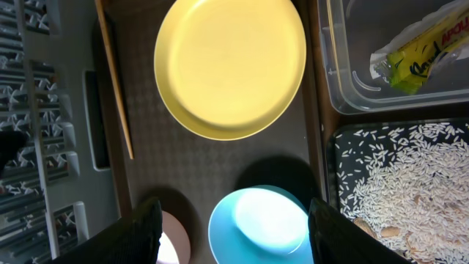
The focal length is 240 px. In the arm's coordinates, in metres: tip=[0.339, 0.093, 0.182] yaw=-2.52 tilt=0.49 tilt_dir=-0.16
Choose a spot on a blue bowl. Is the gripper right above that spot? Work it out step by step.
Blue bowl: at (258, 224)
Spot straight below the gripper: (292, 148)
Offset right in the image ≈ -0.038 m
Offset up in the image ≈ -0.097 m
Image right, in the arm's axes = (cos(yaw), sin(yaw)) = (cos(-2.52), sin(-2.52)) = (-0.813, -0.582)
Image up, in the arm's axes = (-sin(yaw), cos(yaw)) = (0.582, -0.813)
Move = offset right × image right + offset up × image up = -0.038 × (-0.813, -0.582) + (-0.097) × (0.582, -0.813) = (-0.026, 0.101) m
Goal = tip + move = (0.339, 0.093) + (-0.026, 0.101) = (0.313, 0.194) m
Distance to move = √((-0.026)² + 0.101²) = 0.104 m
Lined up (within 0.02 m)? 0.104 ≥ 0.02, so no
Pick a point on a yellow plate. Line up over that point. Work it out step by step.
Yellow plate: at (230, 50)
Spot straight below the gripper: (292, 148)
Offset right in the image ≈ -0.075 m
Offset up in the image ≈ 0.114 m
Image right, in the arm's axes = (cos(yaw), sin(yaw)) = (cos(-2.52), sin(-2.52)) = (-0.813, -0.582)
Image up, in the arm's axes = (-sin(yaw), cos(yaw)) = (0.582, -0.813)
Move = offset right × image right + offset up × image up = -0.075 × (-0.813, -0.582) + 0.114 × (0.582, -0.813) = (0.127, -0.049) m
Goal = tip + move = (0.339, 0.093) + (0.127, -0.049) = (0.466, 0.044) m
Distance to move = √(0.127² + (-0.049)²) = 0.136 m
Lined up before moving (within 0.02 m)? 0.136 ≥ 0.02, so no
